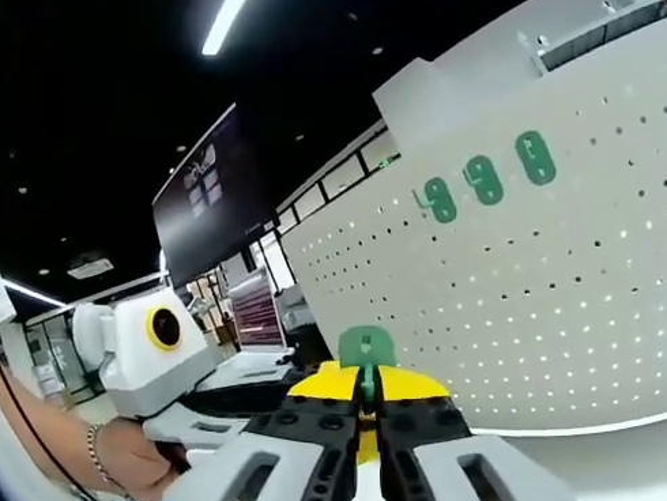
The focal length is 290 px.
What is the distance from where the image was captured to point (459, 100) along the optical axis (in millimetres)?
2301

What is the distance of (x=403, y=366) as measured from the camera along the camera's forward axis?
0.375 metres

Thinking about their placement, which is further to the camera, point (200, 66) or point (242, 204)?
point (200, 66)

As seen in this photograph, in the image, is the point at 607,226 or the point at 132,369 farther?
the point at 607,226

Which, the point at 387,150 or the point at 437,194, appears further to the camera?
the point at 387,150

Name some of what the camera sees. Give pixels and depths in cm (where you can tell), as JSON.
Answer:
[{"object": "green hook assembly", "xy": [366, 347], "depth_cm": 12.3}, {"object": "white perforated mounting plate", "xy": [620, 266]}]

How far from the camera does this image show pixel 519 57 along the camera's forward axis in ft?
5.655

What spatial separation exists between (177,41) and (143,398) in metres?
2.423

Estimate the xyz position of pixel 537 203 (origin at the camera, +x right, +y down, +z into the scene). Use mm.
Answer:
(167, -37, 193)

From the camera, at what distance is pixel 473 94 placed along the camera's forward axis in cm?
218.7

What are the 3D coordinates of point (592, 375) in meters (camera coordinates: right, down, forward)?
(0.248, 0.131, 0.176)

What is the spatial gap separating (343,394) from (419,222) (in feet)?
0.772

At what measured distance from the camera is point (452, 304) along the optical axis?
0.943ft

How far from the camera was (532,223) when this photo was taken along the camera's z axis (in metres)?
0.200

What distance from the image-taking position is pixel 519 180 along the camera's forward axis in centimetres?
19.9

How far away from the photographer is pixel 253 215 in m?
0.670

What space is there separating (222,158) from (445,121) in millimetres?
2375

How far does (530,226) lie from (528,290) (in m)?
0.062
